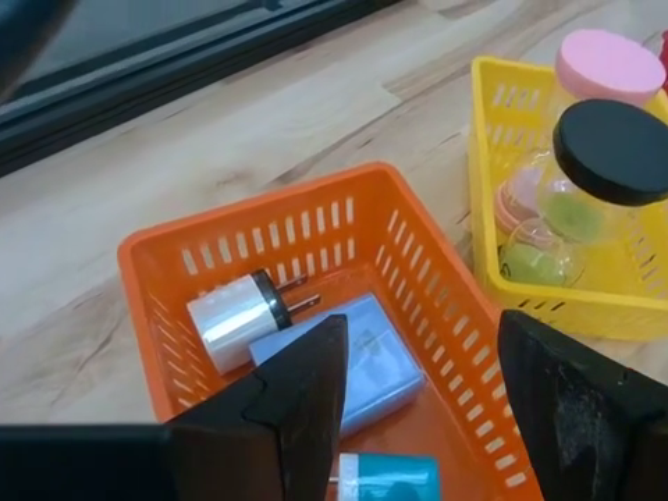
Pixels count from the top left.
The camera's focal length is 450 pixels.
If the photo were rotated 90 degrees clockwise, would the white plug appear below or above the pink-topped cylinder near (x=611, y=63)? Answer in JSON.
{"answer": "above"}
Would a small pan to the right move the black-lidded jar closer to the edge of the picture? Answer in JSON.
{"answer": "no"}
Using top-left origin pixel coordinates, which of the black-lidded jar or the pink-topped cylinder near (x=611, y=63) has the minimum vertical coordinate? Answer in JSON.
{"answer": "the pink-topped cylinder"}
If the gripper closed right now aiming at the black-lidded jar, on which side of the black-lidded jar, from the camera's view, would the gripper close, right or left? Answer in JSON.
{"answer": "left"}
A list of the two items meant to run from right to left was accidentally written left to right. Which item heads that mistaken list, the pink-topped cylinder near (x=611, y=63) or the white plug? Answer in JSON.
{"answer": "the white plug"}
